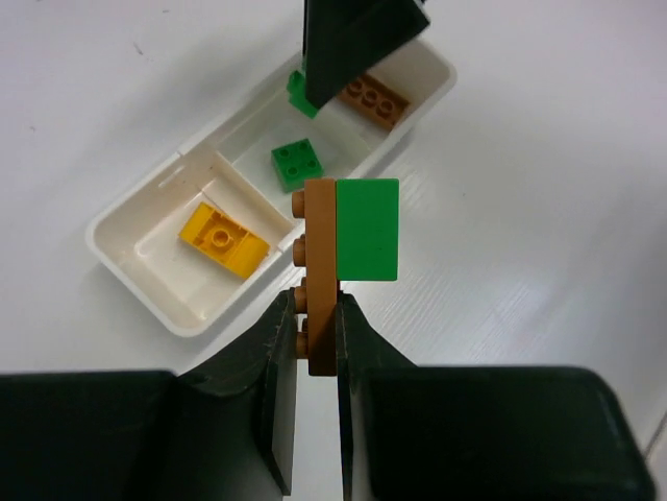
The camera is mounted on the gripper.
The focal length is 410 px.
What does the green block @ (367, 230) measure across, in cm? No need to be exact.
2 centimeters

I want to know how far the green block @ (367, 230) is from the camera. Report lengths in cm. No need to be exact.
12 centimeters

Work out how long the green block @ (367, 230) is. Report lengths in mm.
30 millimeters

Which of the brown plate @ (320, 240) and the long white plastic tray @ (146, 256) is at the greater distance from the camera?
the long white plastic tray

